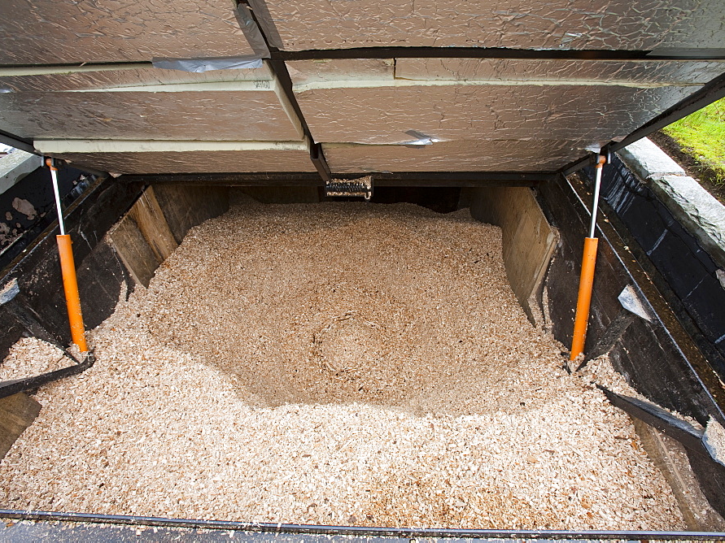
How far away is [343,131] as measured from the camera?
1.60 meters

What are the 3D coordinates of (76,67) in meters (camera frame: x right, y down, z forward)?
(-0.90, -0.65, 1.23)

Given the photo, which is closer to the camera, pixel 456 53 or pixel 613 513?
pixel 456 53

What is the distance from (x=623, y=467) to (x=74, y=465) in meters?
2.22

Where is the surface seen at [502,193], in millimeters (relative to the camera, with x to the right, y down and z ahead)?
(1068, -592, 2880)

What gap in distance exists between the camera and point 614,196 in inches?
79.1

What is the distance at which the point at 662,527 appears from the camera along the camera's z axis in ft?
4.31

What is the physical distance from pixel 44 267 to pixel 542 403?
257 cm

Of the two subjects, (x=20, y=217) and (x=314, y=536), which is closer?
(x=314, y=536)

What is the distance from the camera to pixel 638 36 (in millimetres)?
986

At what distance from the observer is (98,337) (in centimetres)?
213

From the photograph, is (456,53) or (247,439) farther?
(247,439)

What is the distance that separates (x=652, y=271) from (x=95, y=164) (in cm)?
287

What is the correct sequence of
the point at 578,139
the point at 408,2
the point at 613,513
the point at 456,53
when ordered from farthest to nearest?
the point at 578,139
the point at 613,513
the point at 456,53
the point at 408,2

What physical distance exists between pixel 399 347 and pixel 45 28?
2.09 m

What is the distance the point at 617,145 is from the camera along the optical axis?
5.39ft

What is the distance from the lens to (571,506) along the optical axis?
4.45 ft

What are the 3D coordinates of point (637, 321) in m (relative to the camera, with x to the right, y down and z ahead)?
(1.18, 0.21, 1.61)

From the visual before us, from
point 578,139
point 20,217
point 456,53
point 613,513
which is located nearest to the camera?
point 456,53

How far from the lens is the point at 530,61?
1.11 m

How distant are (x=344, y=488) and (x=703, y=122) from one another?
2780 mm

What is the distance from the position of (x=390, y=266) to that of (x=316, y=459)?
161 cm

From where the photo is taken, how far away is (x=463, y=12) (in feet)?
3.04
